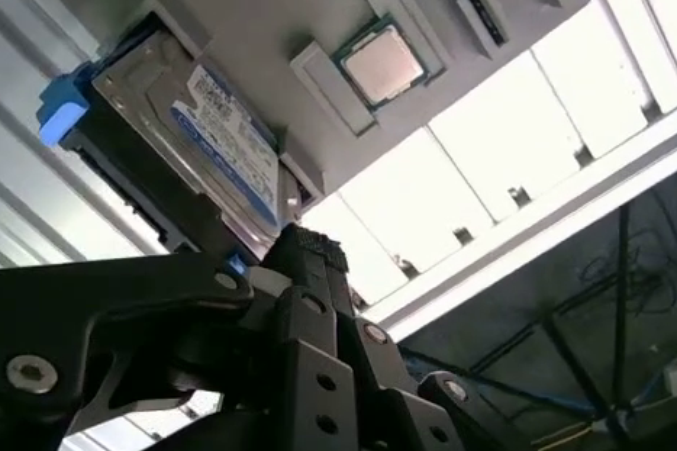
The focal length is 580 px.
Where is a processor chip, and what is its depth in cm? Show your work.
Pixel: (381, 65)
Endpoints: (362, 37), (400, 93)
Apparent size = sqrt((400 - 362)**2 + (93 - 37)**2) = 68 px
Physical size ~ 3.4 cm
Depth = focal length * physical size / apparent size = 580 * 3.4 / 68 = 29.0 cm
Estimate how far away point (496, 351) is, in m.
1.38
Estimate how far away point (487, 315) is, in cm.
136.5
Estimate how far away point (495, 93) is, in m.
0.31
